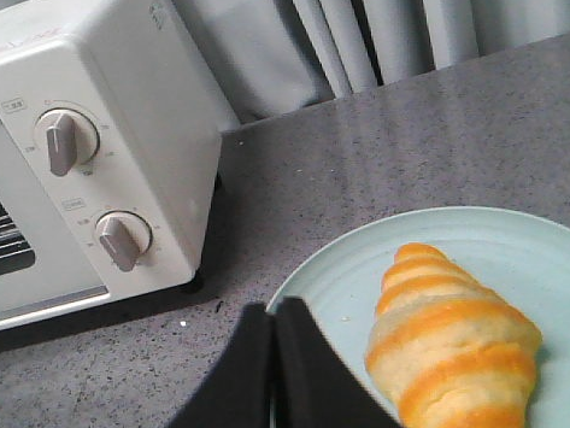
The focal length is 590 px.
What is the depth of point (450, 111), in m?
0.554
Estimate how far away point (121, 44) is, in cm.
39.0
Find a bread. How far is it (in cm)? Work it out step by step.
Pixel: (451, 350)
Endpoints: (377, 306), (524, 417)
Size in pixels = sqrt((524 - 377)^2 + (417 - 306)^2) = 184 px
Real size ≈ 8.9 cm
Distance from the camera = focal length * real size / size in pixels = 590 * 8.9 / 184 = 28.5 cm
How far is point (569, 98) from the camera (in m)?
0.505
